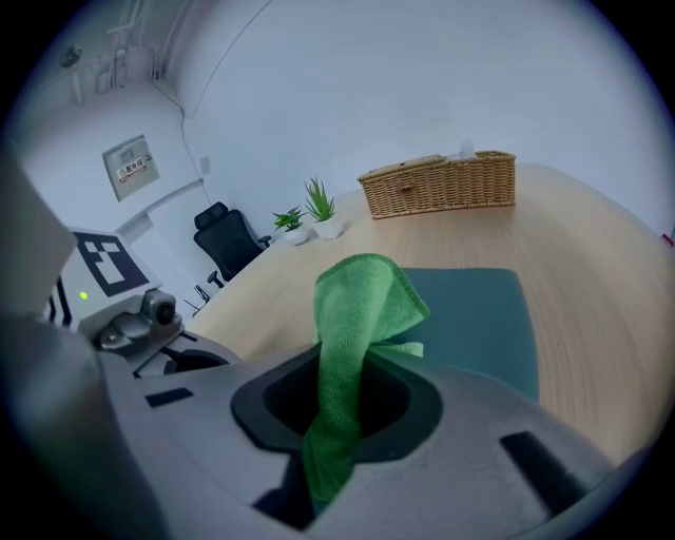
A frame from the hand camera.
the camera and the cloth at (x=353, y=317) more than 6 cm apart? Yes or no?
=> yes
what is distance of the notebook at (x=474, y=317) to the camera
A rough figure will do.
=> around 10 cm
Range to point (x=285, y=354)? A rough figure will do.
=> around 8 cm
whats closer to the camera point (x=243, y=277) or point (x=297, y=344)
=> point (x=297, y=344)
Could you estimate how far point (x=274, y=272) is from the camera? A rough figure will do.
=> around 32 cm
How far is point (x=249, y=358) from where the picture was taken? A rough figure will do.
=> around 16 cm
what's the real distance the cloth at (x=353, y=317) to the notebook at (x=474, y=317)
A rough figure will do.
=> around 10 cm
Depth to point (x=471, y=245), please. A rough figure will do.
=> around 17 cm
